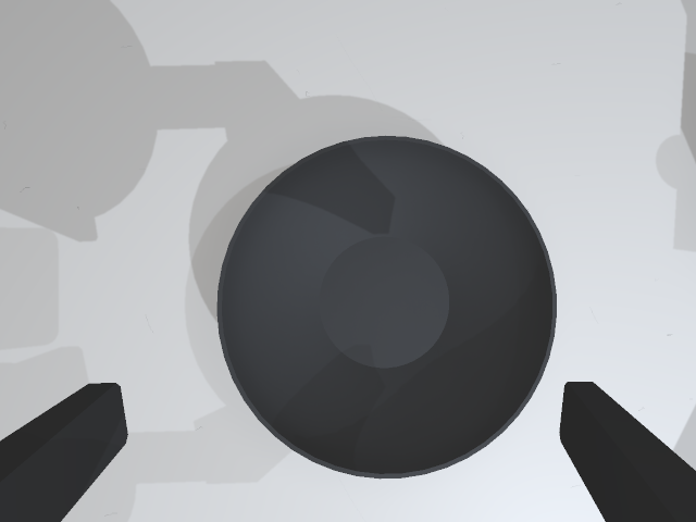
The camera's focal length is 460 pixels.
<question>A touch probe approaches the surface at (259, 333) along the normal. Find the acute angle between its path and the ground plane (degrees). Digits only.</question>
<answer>41</answer>
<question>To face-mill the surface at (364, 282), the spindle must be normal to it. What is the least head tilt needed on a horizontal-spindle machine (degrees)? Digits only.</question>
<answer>90</answer>
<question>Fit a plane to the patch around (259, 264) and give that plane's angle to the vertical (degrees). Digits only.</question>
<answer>39</answer>
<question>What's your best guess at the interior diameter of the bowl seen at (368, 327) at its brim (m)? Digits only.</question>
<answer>0.117</answer>
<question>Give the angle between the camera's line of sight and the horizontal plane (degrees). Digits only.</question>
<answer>85</answer>
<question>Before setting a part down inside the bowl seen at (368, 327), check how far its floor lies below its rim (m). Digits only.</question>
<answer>0.035</answer>
